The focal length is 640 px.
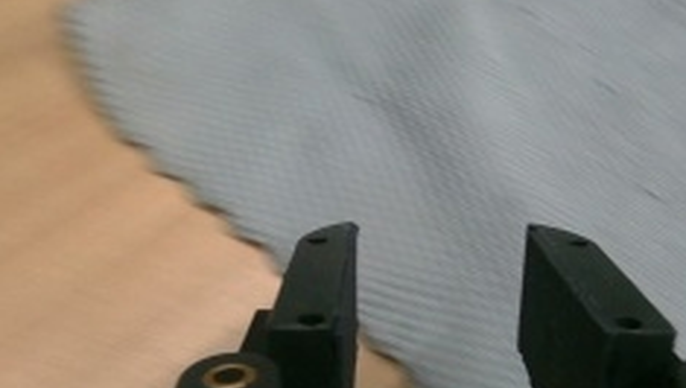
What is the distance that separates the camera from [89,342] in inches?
5.06

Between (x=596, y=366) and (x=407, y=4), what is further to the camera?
(x=407, y=4)

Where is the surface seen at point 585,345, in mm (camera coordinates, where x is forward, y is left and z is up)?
(74, -29, -18)

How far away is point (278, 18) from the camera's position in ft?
0.637

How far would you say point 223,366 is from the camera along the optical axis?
0.070 metres

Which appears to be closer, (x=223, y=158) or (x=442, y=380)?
(x=442, y=380)

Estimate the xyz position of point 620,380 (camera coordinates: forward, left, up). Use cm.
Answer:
(6.9, -3.1, -2.1)

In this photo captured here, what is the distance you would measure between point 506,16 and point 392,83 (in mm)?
54

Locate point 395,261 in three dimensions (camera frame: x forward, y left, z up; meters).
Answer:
(0.147, -0.012, -0.016)

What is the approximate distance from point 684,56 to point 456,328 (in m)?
0.132

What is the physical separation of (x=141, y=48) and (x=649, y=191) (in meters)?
0.144

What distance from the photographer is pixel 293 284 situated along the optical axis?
0.273ft

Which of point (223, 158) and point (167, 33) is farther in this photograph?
point (167, 33)

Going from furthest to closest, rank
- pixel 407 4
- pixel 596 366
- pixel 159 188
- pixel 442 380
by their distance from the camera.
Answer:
pixel 407 4
pixel 159 188
pixel 442 380
pixel 596 366

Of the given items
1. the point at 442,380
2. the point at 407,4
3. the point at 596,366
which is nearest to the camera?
the point at 596,366

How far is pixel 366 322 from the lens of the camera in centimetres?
13.9

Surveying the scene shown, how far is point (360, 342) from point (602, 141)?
9.3 cm

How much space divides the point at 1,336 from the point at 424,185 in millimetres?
99

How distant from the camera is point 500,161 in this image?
168 millimetres

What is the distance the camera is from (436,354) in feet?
0.446

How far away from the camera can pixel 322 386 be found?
73mm

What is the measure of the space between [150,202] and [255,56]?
55 mm

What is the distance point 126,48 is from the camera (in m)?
0.180
